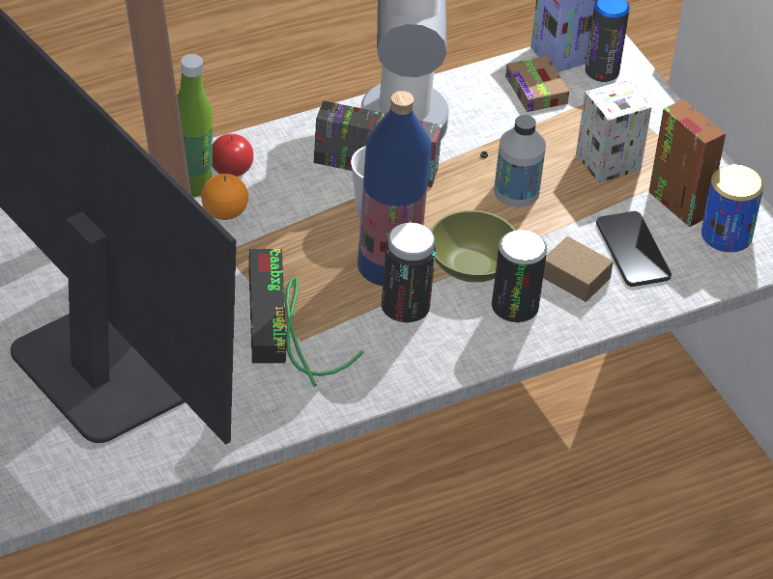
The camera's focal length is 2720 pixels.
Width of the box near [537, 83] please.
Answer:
0.07 m.
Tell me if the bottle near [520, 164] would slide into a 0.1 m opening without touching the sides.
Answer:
Yes.
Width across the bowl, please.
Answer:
0.10 m.
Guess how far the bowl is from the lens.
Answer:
3.85 m.
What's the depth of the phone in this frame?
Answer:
3.87 m.
